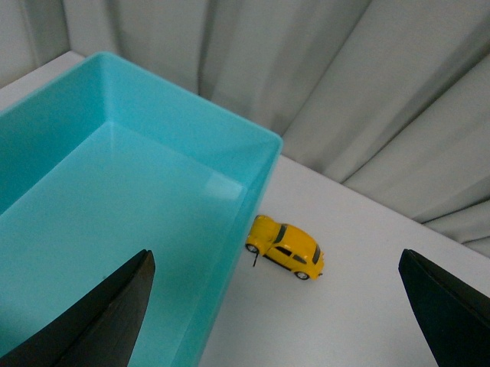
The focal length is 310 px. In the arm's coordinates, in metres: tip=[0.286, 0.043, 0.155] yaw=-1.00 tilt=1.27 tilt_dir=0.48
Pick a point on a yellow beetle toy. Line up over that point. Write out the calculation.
Yellow beetle toy: pixel (285, 246)
Where the gripper would land: below the image
Error right in the image ≈ 0.107 m
Error up in the image ≈ 0.133 m
Image right, in the arm's axes = (cos(yaw), sin(yaw)) = (cos(-1.00), sin(-1.00)) = (0.540, -0.841)
Image up, in the arm's axes = (-sin(yaw), cos(yaw)) = (0.841, 0.540)
Move = error right * image right + error up * image up = 0.107 * (0.540, -0.841) + 0.133 * (0.841, 0.540) = (0.170, -0.018) m
Target = tip + move = (0.286, 0.043) + (0.170, -0.018) = (0.456, 0.025) m
Length of the move = sqrt(0.170^2 + (-0.018)^2) = 0.171 m
Lined up to begin with (within 0.02 m)? 0.171 >= 0.02, so no
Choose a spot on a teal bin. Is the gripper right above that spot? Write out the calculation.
Teal bin: pixel (115, 222)
Where the gripper would land: below the image
Error right in the image ≈ -0.085 m
Error up in the image ≈ 0.146 m
Image right, in the arm's axes = (cos(yaw), sin(yaw)) = (cos(-1.00), sin(-1.00)) = (0.540, -0.841)
Image up, in the arm's axes = (-sin(yaw), cos(yaw)) = (0.841, 0.540)
Move = error right * image right + error up * image up = -0.085 * (0.540, -0.841) + 0.146 * (0.841, 0.540) = (0.077, 0.150) m
Target = tip + move = (0.286, 0.043) + (0.077, 0.150) = (0.363, 0.193) m
Length of the move = sqrt(0.077^2 + 0.150^2) = 0.169 m
Lined up (within 0.02 m)? 0.169 >= 0.02, so no
